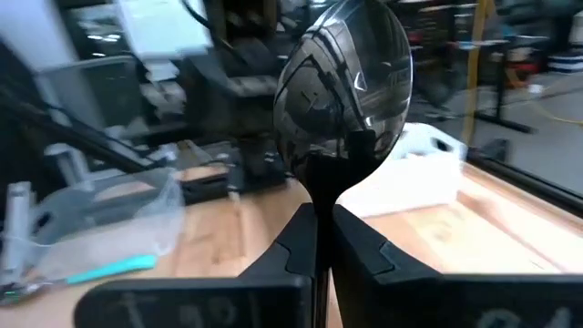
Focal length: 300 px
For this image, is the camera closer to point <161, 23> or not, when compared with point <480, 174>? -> No
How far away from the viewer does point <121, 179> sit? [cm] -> Depth: 50.5cm.
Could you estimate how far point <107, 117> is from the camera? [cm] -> Looks like 167.2cm.
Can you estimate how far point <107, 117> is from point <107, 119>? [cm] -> Around 1.6cm, point to point.
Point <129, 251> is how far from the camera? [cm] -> Approximately 40.0cm.
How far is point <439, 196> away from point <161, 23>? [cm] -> They're about 285.1cm apart.
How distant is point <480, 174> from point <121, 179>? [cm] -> Close to 60.5cm.
